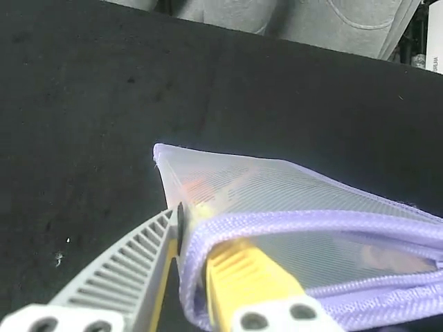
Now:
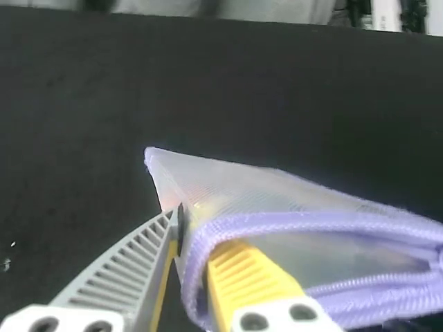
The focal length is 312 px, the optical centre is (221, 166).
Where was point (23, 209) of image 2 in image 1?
[82, 206]
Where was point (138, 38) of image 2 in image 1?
[216, 50]
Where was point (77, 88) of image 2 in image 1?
[149, 92]
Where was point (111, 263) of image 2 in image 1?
on the gripper
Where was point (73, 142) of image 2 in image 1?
[139, 145]
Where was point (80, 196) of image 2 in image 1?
[139, 202]
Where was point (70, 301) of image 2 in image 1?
on the gripper
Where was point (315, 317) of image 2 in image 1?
on the gripper
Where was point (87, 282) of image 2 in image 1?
on the gripper
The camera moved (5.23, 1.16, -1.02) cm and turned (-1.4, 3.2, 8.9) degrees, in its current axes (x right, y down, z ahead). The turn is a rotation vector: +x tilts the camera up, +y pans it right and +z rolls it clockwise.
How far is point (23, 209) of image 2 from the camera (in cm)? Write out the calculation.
In image 1: (82, 206)
Lens distortion: small
Without the rotation = (82, 206) rotated by (1.4, -3.2, -8.9) degrees = (69, 222)
Disparity in x = 69 − 23 = 46 px
Pixels from centre = 69 − 221 = -152 px
Depth = (focal length × move right − pixels from centre × move ahead) / disparity = (312 × 5.23 − (-152) × (-1.02)) / 46 = (1631.76 − 155.04) / 46 = 1476.72 / 46 = 32.1 cm
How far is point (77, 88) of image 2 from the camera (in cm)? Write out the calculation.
In image 1: (149, 92)
Lens distortion: small
Without the rotation = (149, 92) rotated by (1.4, -3.2, -8.9) degrees = (118, 96)
Disparity in x = 118 − 77 = 41 px
Pixels from centre = 118 − 221 = -103 px
Depth = (focal length × move right − pixels from centre × move ahead) / disparity = (312 × 5.23 − (-103) × (-1.02)) / 41 = (1631.76 − 105.06) / 41 = 1526.7 / 41 = 37.2 cm
